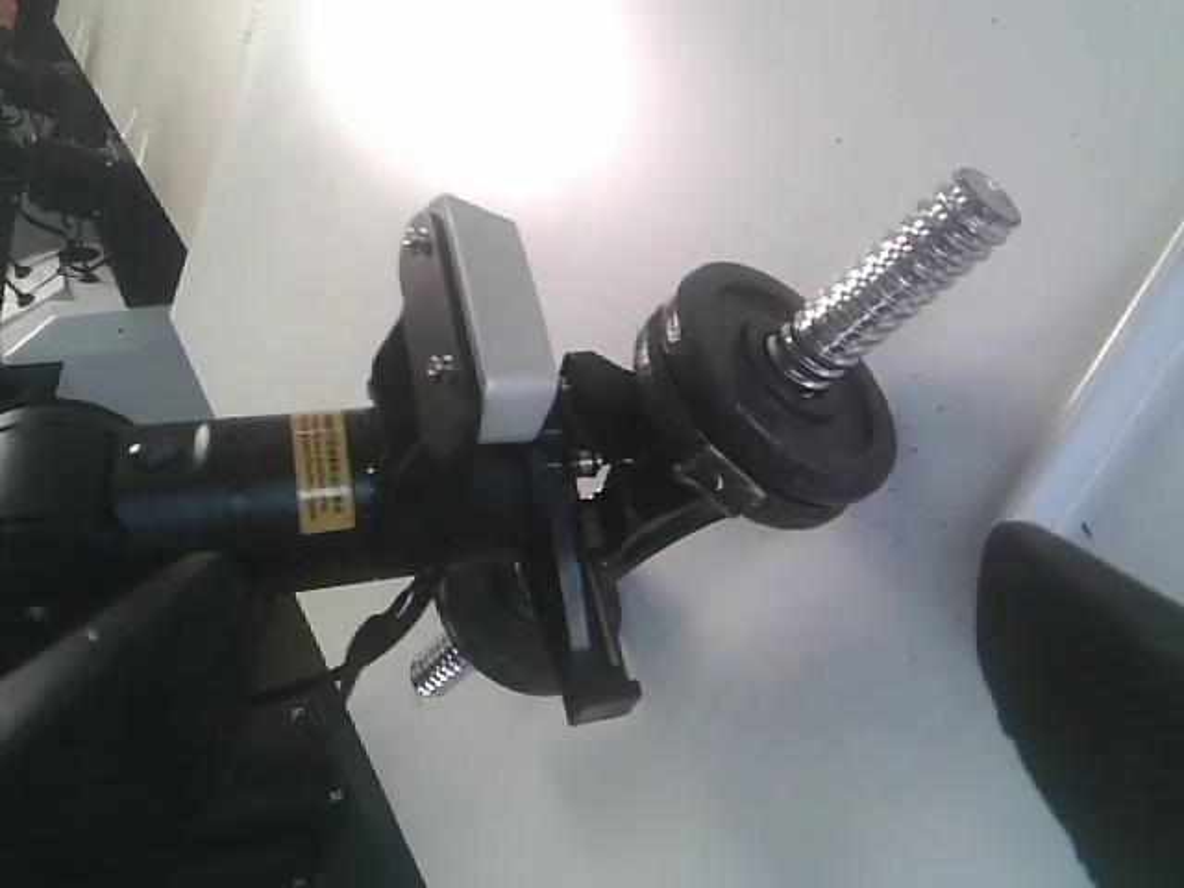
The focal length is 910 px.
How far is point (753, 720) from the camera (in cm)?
35.9
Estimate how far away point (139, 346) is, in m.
1.607
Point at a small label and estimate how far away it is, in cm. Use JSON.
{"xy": [319, 433], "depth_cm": 27.2}
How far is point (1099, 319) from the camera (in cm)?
28.4
